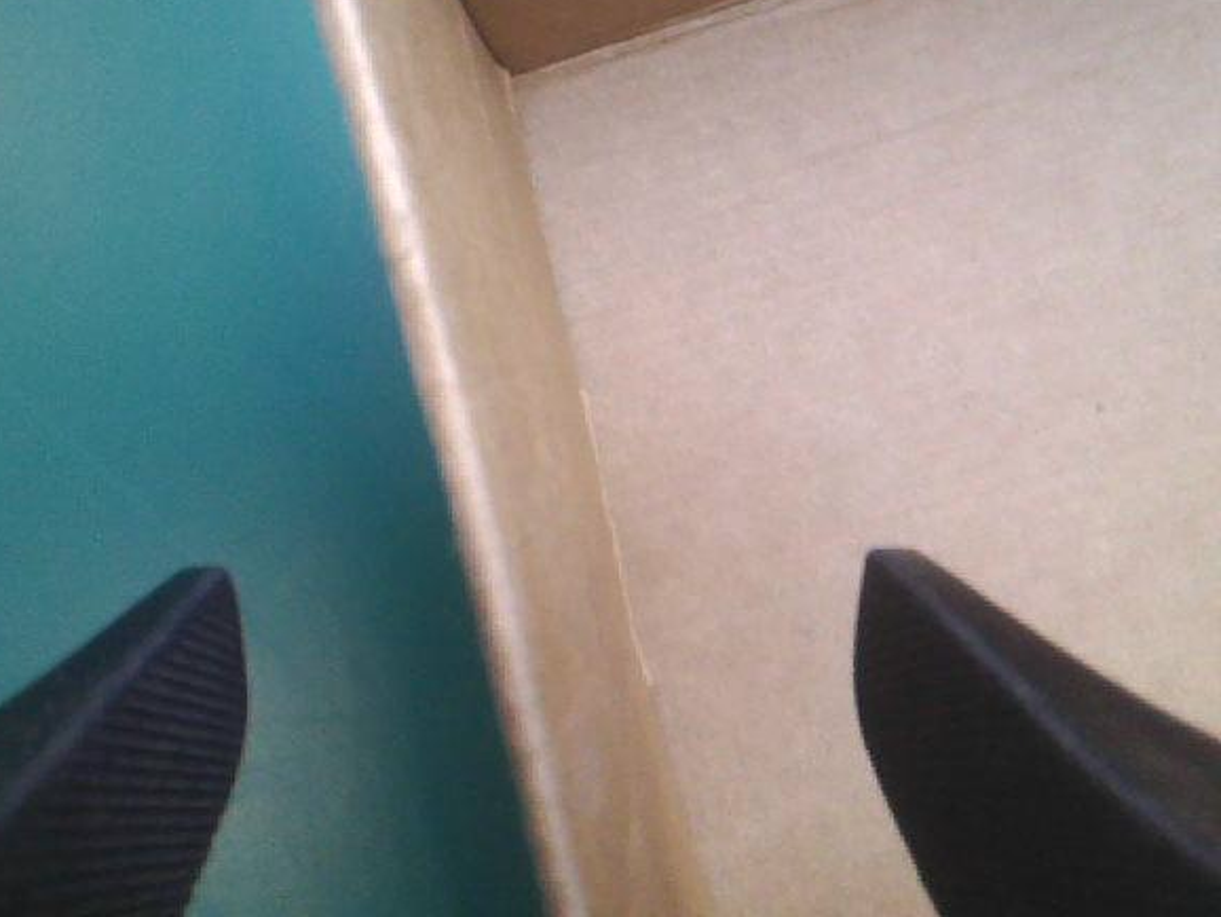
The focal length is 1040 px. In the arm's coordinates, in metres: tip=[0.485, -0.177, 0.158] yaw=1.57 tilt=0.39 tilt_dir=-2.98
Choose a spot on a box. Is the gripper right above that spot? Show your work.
Box: at (801, 218)
Where the gripper would land: (571, 534)
Offset right in the picture ≈ 0.044 m
Offset up in the picture ≈ 0.058 m
Picture right, in the arm's axes = (cos(yaw), sin(yaw)) = (cos(1.57), sin(1.57)) = (0.001, 1.000)
Picture up, in the arm's axes = (-sin(yaw), cos(yaw)) = (-1.000, 0.001)
Move = offset right × picture right + offset up × picture up = 0.044 × (0.001, 1.000) + 0.058 × (-1.000, 0.001) = (-0.058, 0.044) m
New position = tip + move = (0.485, -0.177) + (-0.058, 0.044) = (0.427, -0.133) m
Distance to move = √((-0.058)² + 0.044²) = 0.073 m
Lined up (within 0.02 m)? 0.073 ≥ 0.02, so no
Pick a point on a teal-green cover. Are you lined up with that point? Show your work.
Teal-green cover: at (138, 372)
Where the gripper would land: (571, 534)
Offset right in the picture ≈ -0.080 m
Offset up in the picture ≈ 0.032 m
Picture right, in the arm's axes = (cos(yaw), sin(yaw)) = (cos(1.57), sin(1.57)) = (0.001, 1.000)
Picture up, in the arm's axes = (-sin(yaw), cos(yaw)) = (-1.000, 0.001)
Move = offset right × picture right + offset up × picture up = -0.080 × (0.001, 1.000) + 0.032 × (-1.000, 0.001) = (-0.032, -0.080) m
New position = tip + move = (0.485, -0.177) + (-0.032, -0.080) = (0.453, -0.257) m
Distance to move = √((-0.032)² + (-0.080)²) = 0.086 m
Lined up (within 0.02 m)? 0.086 ≥ 0.02, so no
